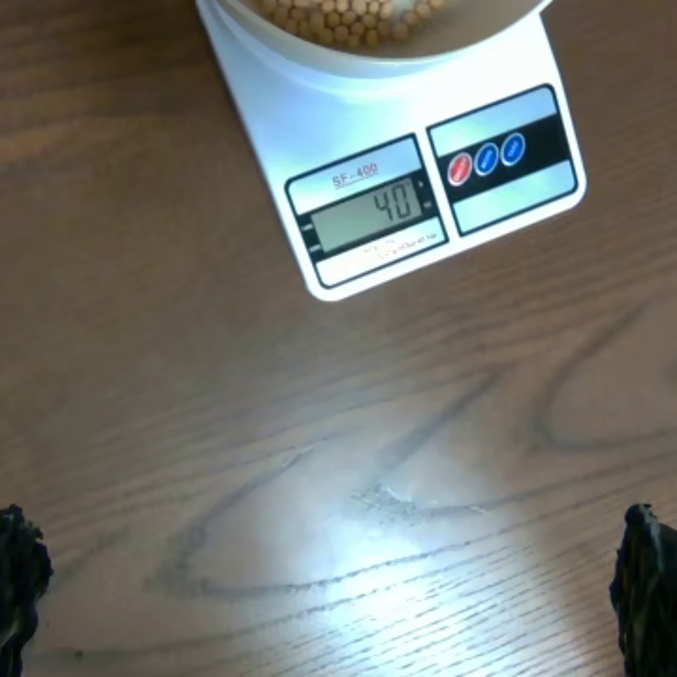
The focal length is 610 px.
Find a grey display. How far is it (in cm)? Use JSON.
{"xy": [382, 207], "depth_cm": 29.2}
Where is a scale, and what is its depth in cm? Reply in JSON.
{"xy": [420, 160], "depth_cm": 29.1}
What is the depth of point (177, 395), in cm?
30.6
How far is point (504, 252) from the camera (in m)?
0.319
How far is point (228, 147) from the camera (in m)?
0.299
